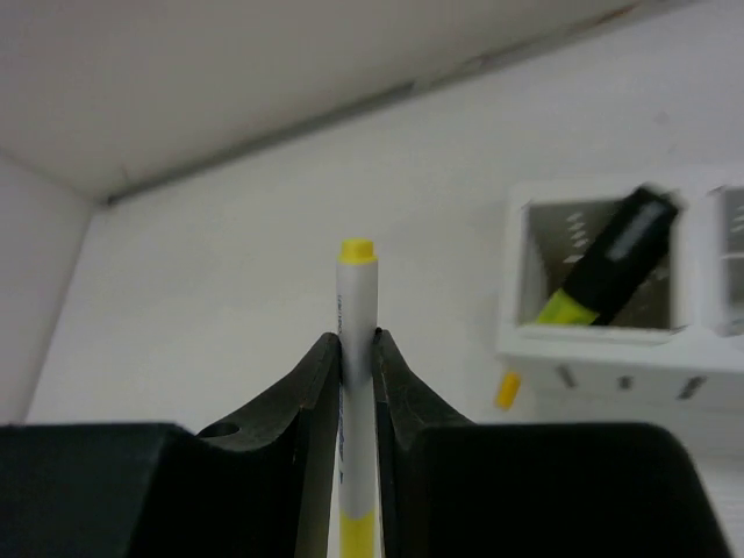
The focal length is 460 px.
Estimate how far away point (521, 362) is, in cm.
25.7
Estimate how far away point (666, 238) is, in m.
0.231
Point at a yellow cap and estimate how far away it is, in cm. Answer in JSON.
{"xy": [357, 250], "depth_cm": 14.1}
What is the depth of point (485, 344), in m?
0.380
